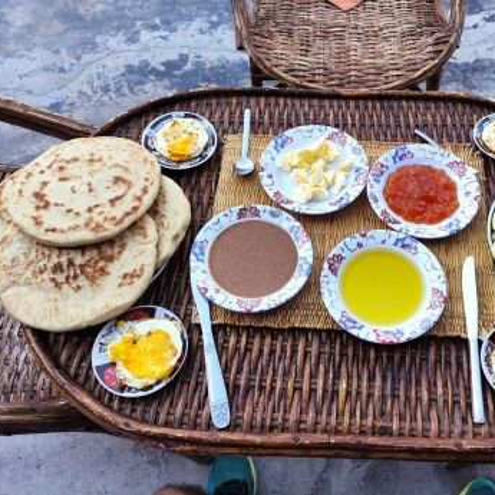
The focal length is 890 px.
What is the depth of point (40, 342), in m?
1.090
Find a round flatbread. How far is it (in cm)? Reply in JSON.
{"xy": [83, 191], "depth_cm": 113.8}
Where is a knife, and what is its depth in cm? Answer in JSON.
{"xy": [472, 336], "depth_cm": 109.2}
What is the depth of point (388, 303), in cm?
110.8
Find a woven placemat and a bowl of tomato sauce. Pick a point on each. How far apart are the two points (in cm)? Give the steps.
Woven placemat: pixel (353, 224), depth ~ 119.0 cm
Bowl of tomato sauce: pixel (423, 191), depth ~ 119.8 cm
Difference across the image ~ 10.5 cm
Depth difference = 119.8 - 119.0 = 0.8 cm
Total distance = sqrt(difference across the image**2 + depth difference**2) = sqrt(10.5**2 + 0.8**2) = 10.5 cm
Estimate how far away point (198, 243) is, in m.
1.137
